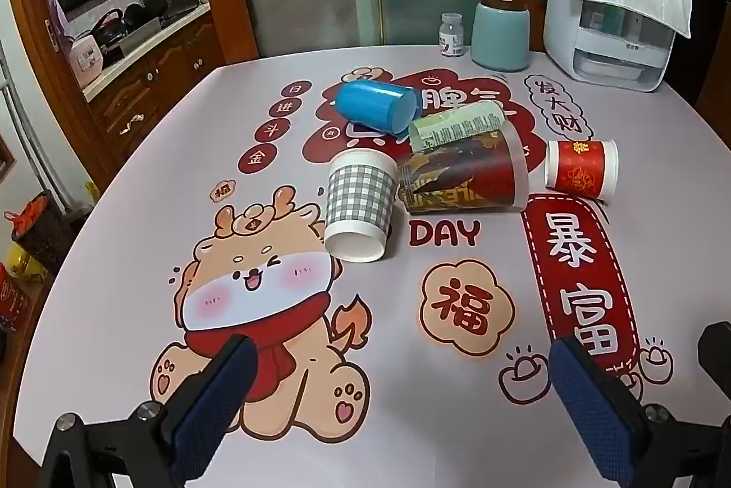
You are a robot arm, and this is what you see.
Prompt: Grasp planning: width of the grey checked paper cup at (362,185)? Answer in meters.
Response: 0.058 meters

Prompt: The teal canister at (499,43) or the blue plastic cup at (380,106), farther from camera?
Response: the teal canister

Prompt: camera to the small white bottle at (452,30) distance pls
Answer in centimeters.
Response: 58.0 centimeters

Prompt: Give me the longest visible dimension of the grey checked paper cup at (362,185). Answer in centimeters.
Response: 10.3 centimeters

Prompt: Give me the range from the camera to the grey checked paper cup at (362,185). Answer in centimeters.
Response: 29.5 centimeters

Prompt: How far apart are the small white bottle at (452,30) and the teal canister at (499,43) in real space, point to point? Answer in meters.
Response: 0.107 meters

